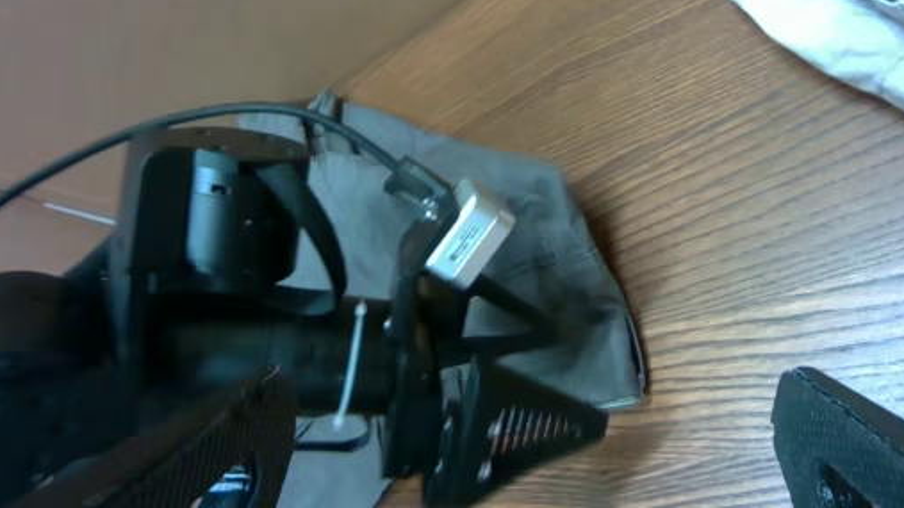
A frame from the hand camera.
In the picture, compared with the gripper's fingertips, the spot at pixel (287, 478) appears lower.
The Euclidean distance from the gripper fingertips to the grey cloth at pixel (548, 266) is 10.2 inches.
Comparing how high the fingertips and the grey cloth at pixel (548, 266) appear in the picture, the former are lower.
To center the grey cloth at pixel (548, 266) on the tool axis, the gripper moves 0.3 inches to the right and 4.8 inches down.
